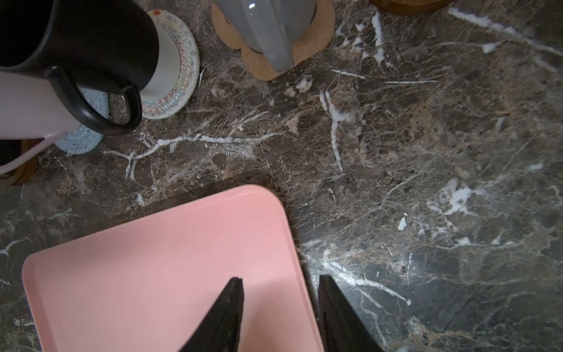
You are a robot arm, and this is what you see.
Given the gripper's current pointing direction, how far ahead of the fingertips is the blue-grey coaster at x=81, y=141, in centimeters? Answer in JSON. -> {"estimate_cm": 17.4}
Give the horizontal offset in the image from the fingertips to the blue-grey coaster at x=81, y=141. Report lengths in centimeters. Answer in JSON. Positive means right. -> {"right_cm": -24.2}
